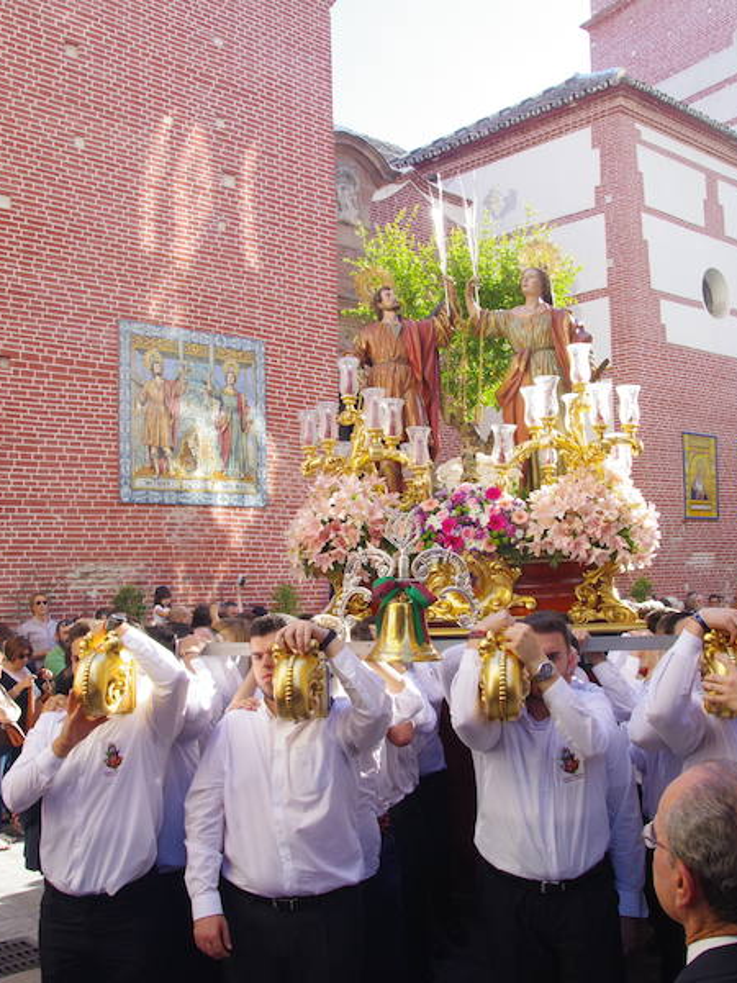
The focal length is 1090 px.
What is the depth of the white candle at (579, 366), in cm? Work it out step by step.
Edges: (578, 342), (581, 383)
Real span ≈ 24.2 cm
Span in the image = √((581 - 578)² + (383 - 342)²) = 41 px
Depth = focal length × real span / span in the image = 1090 × 24.2 / 41 = 643.4 cm
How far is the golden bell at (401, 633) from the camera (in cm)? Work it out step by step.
Edges: (403, 593), (403, 664)
Real span ≈ 29.1 cm
Span in the image = 664 - 593 = 71 px
Depth = focal length × real span / span in the image = 1090 × 29.1 / 71 = 446.7 cm
